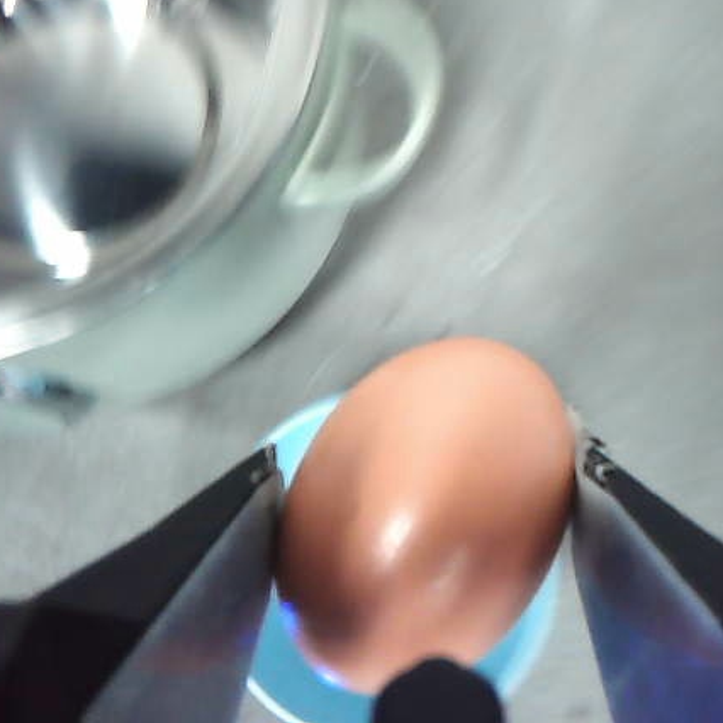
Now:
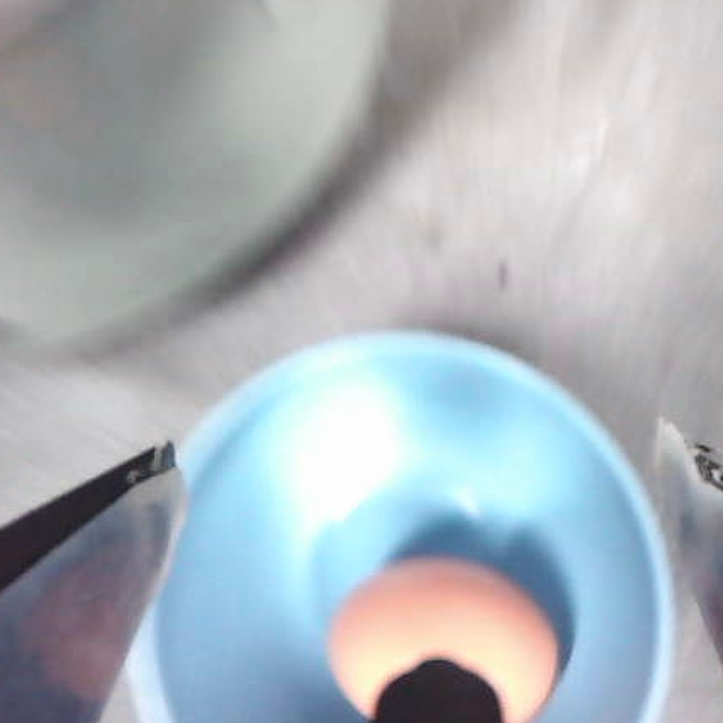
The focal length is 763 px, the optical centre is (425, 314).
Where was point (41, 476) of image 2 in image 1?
[117, 486]
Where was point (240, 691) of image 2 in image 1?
[269, 628]
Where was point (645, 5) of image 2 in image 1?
[545, 140]
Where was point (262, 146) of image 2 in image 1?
[281, 285]
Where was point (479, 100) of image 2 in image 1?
[425, 211]
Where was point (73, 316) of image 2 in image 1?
[158, 392]
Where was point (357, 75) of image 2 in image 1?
[340, 224]
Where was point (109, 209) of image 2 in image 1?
[193, 339]
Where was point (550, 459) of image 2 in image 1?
hidden
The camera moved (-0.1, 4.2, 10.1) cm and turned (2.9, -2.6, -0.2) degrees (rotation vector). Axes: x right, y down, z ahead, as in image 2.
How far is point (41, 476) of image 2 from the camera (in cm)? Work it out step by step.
Match in image 1: (117, 486)
Lens distortion: small
Without the rotation = (117, 486) rotated by (-2.9, 2.6, 0.2) degrees = (152, 523)
Disparity in x = 152 - 41 = 111 px
Pixels from centre = 152 - 425 = -273 px
Depth = (focal length × move right - pixels from centre × move ahead) / disparity = (763 × (-0.1) - (-273) × 10.1) / 111 = (-76.3 - (-2757.3)) / 111 = 2681 / 111 = 24.2 cm
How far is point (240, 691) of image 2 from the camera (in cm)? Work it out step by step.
Match in image 1: (269, 628)
Lens distortion: small
Without the rotation = (269, 628) rotated by (-2.9, 2.6, 0.2) degrees = (301, 671)
Disparity in x = 301 - 240 = 61 px
Pixels from centre = 301 - 425 = -124 px
Depth = (focal length × move right - pixels from centre × move ahead) / disparity = (763 × (-0.1) - (-124) × 10.1) / 61 = (-76.3 - (-1252.4)) / 61 = 1176.1 / 61 = 19.3 cm
